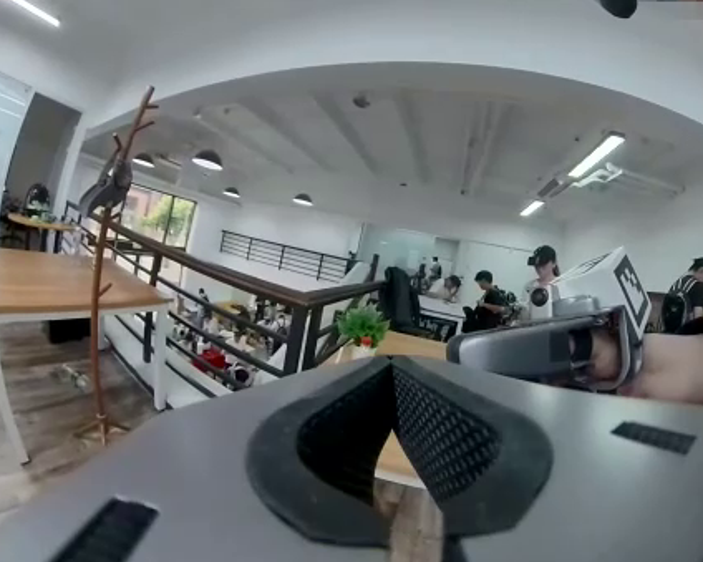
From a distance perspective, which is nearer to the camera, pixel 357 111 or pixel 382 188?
pixel 357 111

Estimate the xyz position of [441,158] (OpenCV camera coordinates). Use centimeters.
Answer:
(174.9, -240.2, 431.4)

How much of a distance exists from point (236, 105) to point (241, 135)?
146.3 cm

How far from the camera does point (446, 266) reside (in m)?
6.43

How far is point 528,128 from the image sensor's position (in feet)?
8.08

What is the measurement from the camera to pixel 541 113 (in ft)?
6.78

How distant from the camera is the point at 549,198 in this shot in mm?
3279

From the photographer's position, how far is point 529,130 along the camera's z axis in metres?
2.48

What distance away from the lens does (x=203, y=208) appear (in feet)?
25.66

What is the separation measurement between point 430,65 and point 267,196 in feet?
24.82

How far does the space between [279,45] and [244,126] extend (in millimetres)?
4608

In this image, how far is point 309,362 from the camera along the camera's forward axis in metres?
1.47

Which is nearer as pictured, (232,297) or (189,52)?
(189,52)

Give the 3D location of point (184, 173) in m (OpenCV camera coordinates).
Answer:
(-4.438, -2.596, 5.686)

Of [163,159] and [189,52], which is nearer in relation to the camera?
[189,52]

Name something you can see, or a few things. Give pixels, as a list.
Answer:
- coat stand [100, 309]

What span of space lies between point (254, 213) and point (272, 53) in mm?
7520

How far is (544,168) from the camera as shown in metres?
3.26
